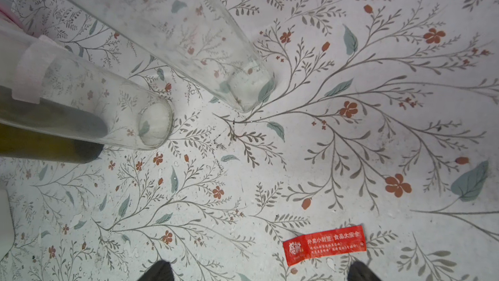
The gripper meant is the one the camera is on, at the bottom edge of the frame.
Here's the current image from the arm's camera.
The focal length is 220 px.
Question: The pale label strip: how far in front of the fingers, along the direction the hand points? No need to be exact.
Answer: 5 inches.

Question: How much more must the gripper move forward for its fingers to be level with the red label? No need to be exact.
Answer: 4 inches.

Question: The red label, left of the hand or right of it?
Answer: Right.

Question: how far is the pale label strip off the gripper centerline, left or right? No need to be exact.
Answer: 7 inches left.

